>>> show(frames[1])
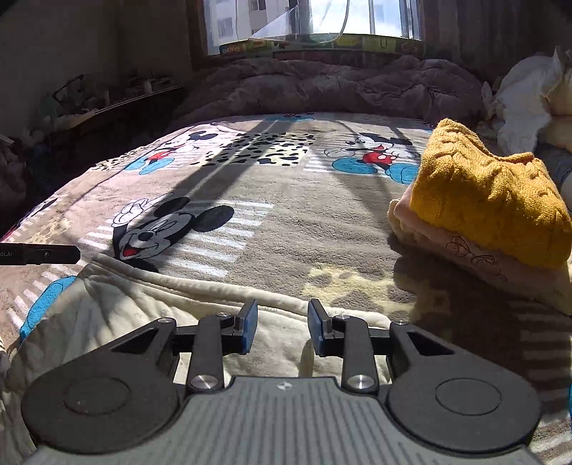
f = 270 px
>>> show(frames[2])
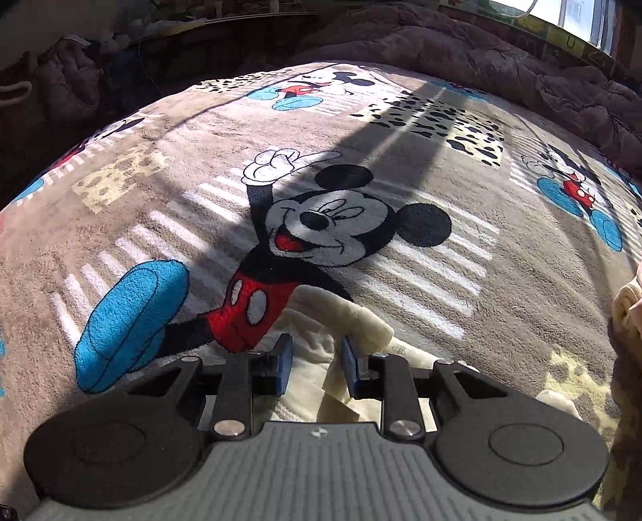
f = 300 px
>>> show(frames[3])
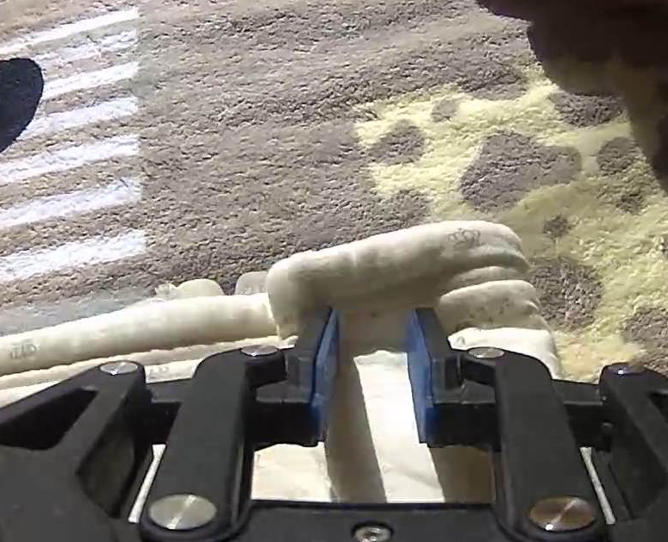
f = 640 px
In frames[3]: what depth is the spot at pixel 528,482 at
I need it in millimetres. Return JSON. {"result_mm": 69}
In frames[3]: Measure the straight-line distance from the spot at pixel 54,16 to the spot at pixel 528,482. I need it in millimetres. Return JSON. {"result_mm": 359}
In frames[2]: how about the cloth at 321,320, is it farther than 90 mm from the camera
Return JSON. {"result": true}
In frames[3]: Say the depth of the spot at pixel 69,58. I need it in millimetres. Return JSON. {"result_mm": 299}
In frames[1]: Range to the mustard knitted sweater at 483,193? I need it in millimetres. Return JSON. {"result_mm": 179}
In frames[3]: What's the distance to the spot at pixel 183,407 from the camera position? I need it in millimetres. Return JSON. {"result_mm": 88}
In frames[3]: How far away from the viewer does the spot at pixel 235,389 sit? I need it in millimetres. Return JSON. {"result_mm": 94}
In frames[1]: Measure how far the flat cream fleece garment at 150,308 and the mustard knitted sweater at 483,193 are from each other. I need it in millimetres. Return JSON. {"result_mm": 308}
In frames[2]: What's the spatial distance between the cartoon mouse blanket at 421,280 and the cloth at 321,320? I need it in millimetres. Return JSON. {"result_mm": 103}
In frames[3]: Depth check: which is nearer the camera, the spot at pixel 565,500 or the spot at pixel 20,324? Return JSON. {"result": "spot at pixel 565,500"}
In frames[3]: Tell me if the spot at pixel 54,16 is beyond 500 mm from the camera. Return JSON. {"result": false}
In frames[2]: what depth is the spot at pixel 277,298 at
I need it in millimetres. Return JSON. {"result_mm": 210}
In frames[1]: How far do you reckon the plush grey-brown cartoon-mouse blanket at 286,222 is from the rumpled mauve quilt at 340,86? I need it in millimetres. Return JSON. {"result_mm": 1004}
